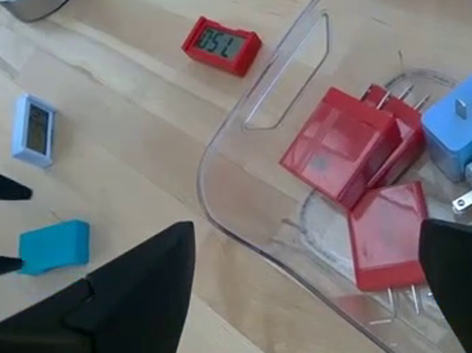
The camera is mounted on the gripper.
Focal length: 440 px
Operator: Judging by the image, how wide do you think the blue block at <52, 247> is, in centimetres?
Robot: approx. 3.5 cm
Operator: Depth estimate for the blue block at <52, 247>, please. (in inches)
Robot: approx. 14.2 in
